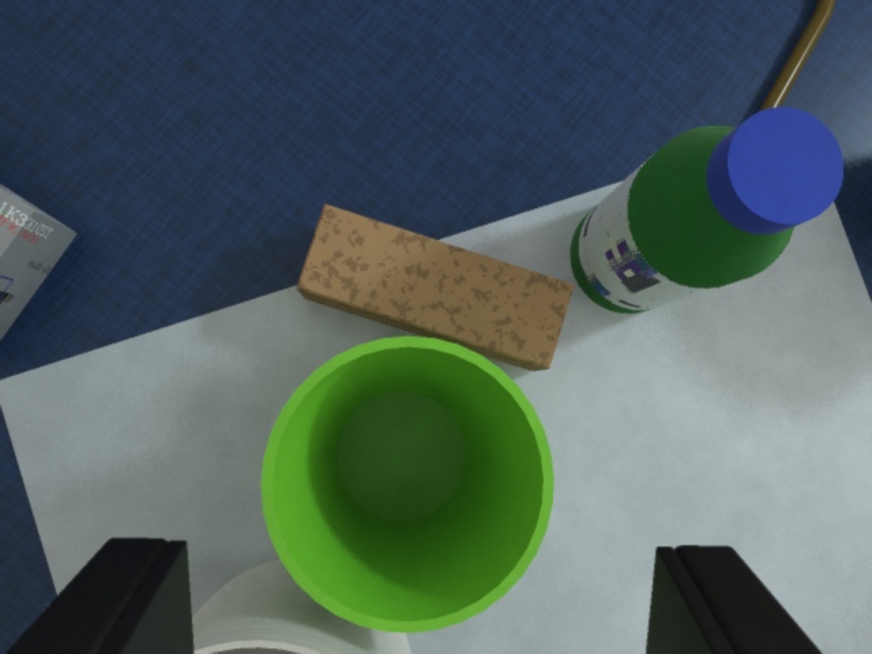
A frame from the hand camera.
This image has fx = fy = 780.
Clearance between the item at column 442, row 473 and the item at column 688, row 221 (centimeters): 6.0 centimetres
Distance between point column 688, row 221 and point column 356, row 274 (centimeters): 11.8 centimetres
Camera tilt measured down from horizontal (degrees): 84 degrees
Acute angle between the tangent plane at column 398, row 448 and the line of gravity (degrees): 90 degrees
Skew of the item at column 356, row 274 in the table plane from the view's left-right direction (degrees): 17 degrees
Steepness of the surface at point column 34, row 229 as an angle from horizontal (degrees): 90 degrees
